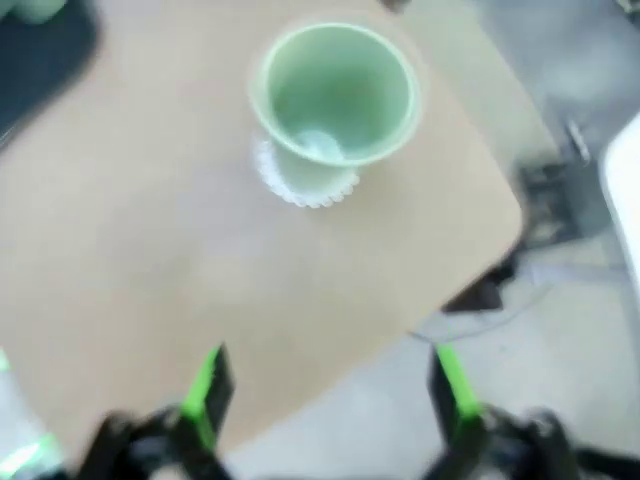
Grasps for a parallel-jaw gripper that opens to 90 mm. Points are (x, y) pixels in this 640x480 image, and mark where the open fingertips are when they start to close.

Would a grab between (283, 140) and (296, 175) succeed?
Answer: No

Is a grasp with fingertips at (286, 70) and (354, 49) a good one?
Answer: No

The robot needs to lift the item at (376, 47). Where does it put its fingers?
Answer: [[327, 146], [339, 195]]

